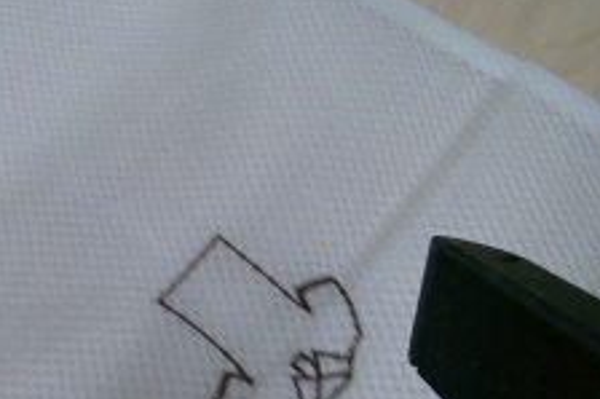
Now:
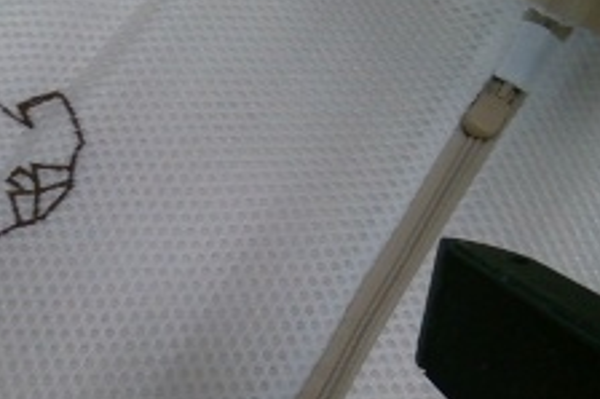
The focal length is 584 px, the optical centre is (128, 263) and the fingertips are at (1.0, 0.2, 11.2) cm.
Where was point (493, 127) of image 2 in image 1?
out of view
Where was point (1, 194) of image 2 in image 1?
[286, 377]
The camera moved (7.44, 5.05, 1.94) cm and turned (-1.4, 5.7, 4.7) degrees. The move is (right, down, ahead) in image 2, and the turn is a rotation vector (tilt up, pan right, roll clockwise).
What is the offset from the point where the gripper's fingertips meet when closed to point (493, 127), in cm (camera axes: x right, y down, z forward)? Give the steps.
In image 1: out of view, so can't triangulate
Estimated depth ≈ 19.0 cm
Right of the camera = (x - centre x) · depth / focal length = (493 - 128) · 19.0 / 584 = 11.9 cm
Down from the camera = (y - centre y) · depth / focal length = (127 - 263) · 19.0 / 584 = -4.4 cm
Offset = (right, down, depth) - fingertips = (11.9, -4.4, 19.0) - (1.0, 0.2, 11.2) = (10.9, -4.6, 7.8) cm
Between the fingers? no
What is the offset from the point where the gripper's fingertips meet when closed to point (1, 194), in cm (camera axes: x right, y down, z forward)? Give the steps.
In image 1: (286, 377)
Lens distortion: small
Corrected for the turn = (286, 377) rotated by (1.4, -5.7, -4.7) degrees = (233, 349)
Disparity in x = 233 - 1 = 232 px
Pixels from centre = 233 - 128 = 105 px
Depth = (focal length · move right - pixels from centre · move ahead) / disparity = (584 · 7.44 - 105 · 1.94) / 232 = (4344.96 - 203.7) / 232 = 4141.26 / 232 = 17.9 cm
Right of the camera = (x - centre x) · depth / focal length = (1 - 128) · 17.9 / 584 = -3.9 cm
Down from the camera = (y - centre y) · depth / focal length = (194 - 263) · 17.9 / 584 = -2.1 cm
Offset = (right, down, depth) - fingertips = (-3.9, -2.1, 17.9) - (1.0, 0.2, 11.2) = (-4.9, -2.3, 6.7) cm
Between the fingers? no
